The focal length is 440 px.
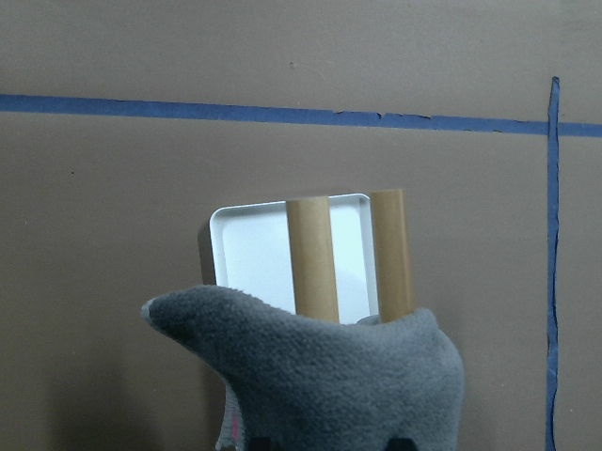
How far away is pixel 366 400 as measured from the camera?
14.3 centimetres

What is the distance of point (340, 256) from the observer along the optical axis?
0.29 m

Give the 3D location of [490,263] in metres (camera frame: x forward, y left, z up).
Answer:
(0.311, -0.134, -0.025)

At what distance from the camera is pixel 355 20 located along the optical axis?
29.0cm

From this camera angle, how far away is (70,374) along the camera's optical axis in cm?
25.8

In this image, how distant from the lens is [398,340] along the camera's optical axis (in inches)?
6.11

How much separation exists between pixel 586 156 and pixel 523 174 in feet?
0.18

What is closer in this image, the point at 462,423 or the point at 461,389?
the point at 461,389

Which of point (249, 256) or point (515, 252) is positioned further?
point (515, 252)

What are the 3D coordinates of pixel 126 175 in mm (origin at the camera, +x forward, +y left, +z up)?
(263, 105, 32)

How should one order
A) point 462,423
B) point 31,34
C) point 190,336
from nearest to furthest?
point 190,336 → point 31,34 → point 462,423

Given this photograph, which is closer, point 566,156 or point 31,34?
point 31,34

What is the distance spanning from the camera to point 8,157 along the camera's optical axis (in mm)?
251

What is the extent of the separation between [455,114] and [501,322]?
0.499ft

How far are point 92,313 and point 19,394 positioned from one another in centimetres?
6.1

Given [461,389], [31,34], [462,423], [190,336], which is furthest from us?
[462,423]

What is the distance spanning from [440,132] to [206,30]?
0.17m

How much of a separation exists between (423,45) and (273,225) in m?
0.16

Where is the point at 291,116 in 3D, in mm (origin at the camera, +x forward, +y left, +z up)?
(282, 7, 72)

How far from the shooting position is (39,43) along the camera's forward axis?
25.3cm

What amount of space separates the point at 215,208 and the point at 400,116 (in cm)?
13.8

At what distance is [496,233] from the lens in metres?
0.31

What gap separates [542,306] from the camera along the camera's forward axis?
12.59 inches
